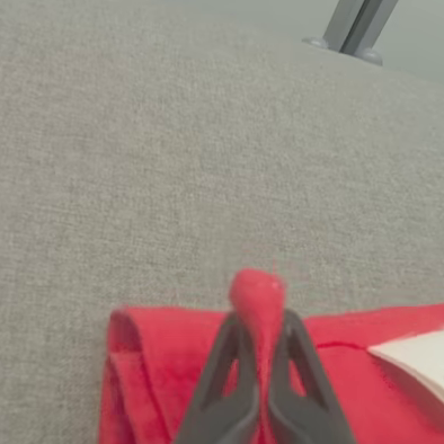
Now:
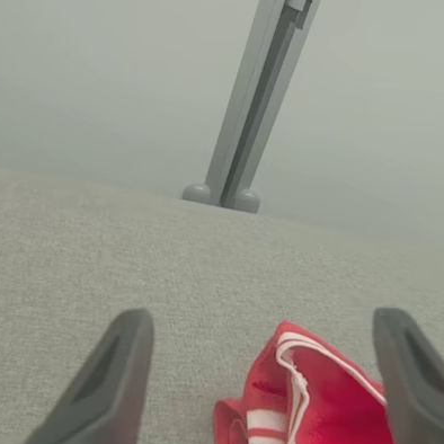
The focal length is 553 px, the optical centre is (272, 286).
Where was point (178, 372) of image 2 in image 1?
[401, 278]
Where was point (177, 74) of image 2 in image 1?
out of view
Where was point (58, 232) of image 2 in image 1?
[219, 77]
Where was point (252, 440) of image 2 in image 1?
moved
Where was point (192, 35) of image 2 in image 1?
out of view
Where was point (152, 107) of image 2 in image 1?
out of view
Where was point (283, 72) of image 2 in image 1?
out of view
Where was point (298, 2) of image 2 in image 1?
out of view
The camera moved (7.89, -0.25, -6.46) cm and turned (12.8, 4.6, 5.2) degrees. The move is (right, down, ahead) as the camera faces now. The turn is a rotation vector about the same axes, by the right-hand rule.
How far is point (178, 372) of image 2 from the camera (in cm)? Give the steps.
Match in image 1: (401, 278)
Lens distortion: small
Without the rotation = (401, 278) rotated by (-12.8, -4.6, -5.2) degrees = (361, 392)
Parallax in x = 361 - 178 = 183 px
Pixels from centre = 361 - 272 = 89 px
Depth = (focal length * move right - pixels from centre * move ahead) / parallax = (553 * 7.89 - 89 * (-6.46)) / 183 = (4363.17 - (-574.94)) / 183 = 4938.11 / 183 = 27.0 cm
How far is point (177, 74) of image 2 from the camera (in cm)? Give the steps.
Match in image 1: out of view, so can't triangulate
Depth: about 66.9 cm
